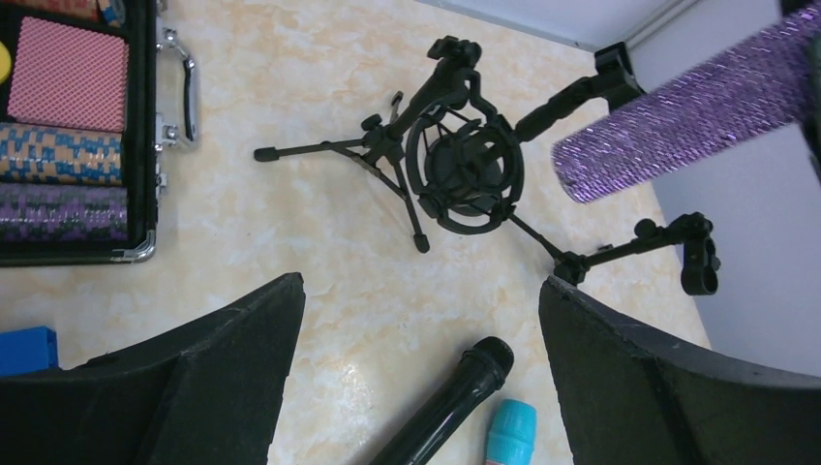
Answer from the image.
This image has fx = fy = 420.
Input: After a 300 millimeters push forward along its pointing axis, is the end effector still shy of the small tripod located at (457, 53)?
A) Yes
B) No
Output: B
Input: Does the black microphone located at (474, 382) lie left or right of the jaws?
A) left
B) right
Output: B
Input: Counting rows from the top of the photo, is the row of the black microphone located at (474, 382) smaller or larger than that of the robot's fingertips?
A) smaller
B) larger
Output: B
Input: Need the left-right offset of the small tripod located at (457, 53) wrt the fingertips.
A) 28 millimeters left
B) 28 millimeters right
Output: B
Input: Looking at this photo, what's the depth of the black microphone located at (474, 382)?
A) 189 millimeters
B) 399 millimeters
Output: B
